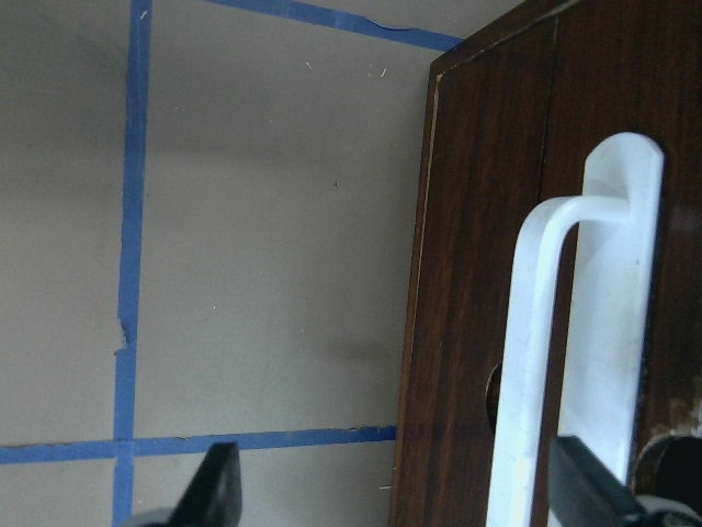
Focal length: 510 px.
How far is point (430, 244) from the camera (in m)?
0.294
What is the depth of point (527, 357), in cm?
15.2
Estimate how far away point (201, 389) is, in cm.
28.6
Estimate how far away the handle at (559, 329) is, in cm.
14.6
